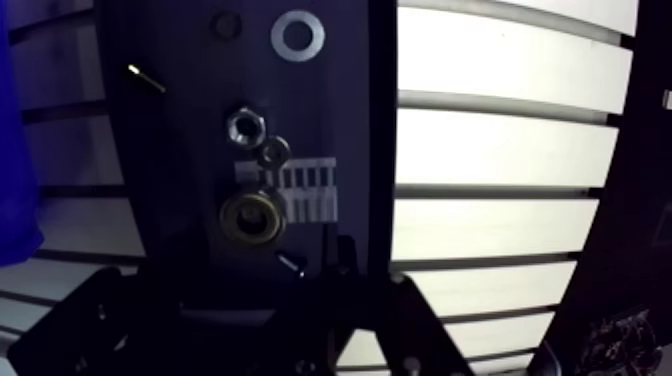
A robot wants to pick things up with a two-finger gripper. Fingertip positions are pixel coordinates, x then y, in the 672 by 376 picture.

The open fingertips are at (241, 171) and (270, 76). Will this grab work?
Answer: Yes

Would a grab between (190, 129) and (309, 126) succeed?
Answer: Yes

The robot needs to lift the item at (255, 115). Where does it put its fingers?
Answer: [[212, 100], [284, 147]]

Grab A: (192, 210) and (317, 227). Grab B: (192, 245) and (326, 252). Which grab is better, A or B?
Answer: A

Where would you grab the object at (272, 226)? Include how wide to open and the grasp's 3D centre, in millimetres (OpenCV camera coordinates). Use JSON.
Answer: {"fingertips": [[202, 203], [303, 233]], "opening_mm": 55, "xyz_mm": [-41, 11, 197]}

